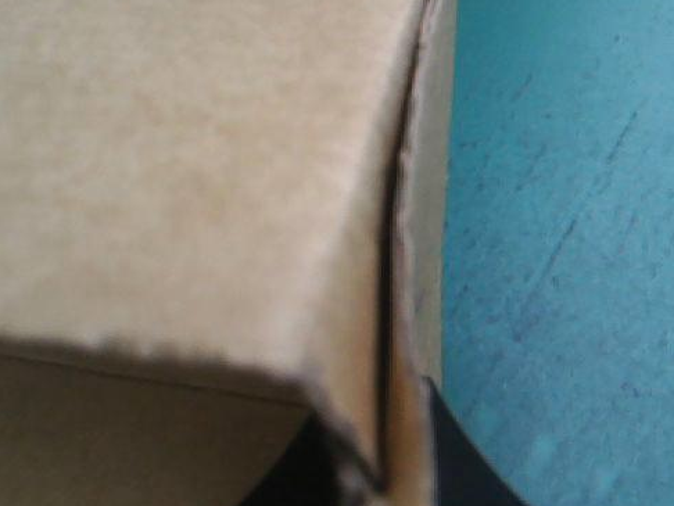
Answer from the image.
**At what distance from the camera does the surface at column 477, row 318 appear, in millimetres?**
roughly 251 millimetres

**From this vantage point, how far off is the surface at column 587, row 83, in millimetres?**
roughly 280 millimetres

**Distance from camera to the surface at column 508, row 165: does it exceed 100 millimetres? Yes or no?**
yes

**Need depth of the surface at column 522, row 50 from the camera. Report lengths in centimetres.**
roughly 29.3 centimetres

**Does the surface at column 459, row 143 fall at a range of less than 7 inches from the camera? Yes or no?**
no

